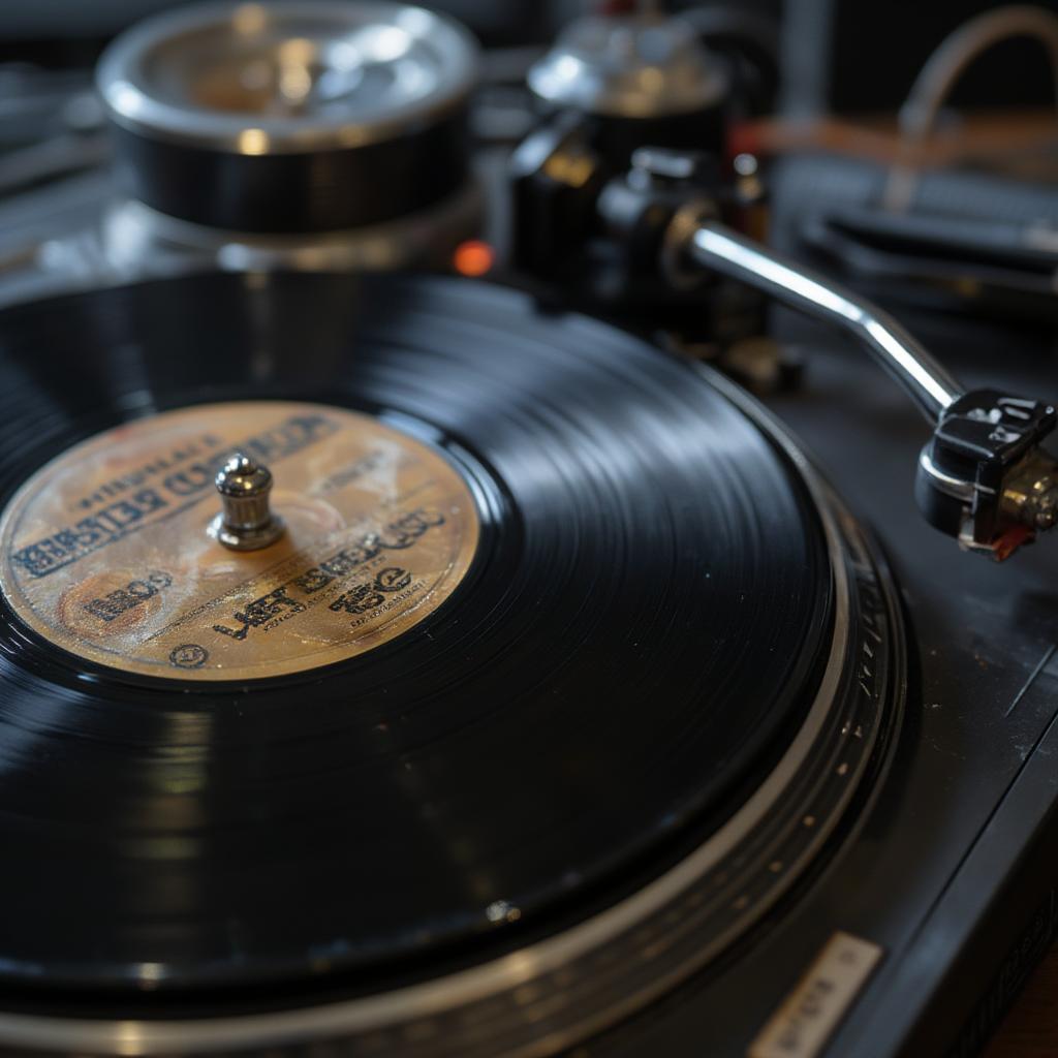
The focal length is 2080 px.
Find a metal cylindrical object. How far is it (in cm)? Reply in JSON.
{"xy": [245, 505], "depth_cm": 49.3}
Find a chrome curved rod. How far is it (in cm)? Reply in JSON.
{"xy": [831, 310], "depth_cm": 52.7}
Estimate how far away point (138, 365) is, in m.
0.553
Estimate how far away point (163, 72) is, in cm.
64.0
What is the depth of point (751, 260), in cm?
54.8
